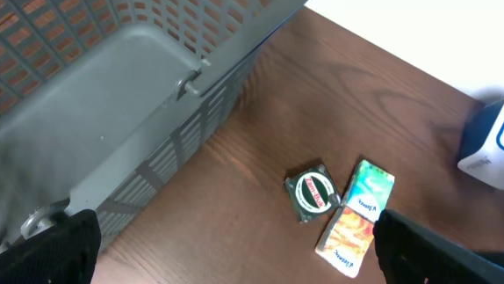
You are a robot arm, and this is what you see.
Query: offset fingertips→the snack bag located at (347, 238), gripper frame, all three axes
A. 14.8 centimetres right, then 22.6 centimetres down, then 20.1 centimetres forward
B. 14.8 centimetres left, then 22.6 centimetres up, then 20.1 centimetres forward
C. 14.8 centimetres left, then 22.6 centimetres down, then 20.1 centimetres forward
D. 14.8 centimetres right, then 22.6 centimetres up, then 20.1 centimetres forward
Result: A
